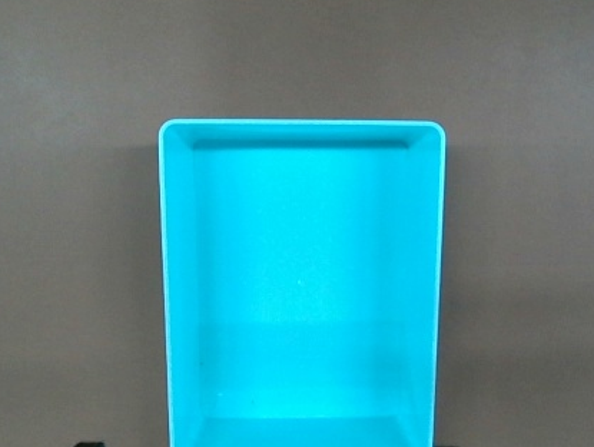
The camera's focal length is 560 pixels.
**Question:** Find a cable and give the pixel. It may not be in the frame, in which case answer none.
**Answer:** none

**Question:** Locate the bin with one point. It may not be in the frame, in which case answer none.
**Answer:** (172,297)

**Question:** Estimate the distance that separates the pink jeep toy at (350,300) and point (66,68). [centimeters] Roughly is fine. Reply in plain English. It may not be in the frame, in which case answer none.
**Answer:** none

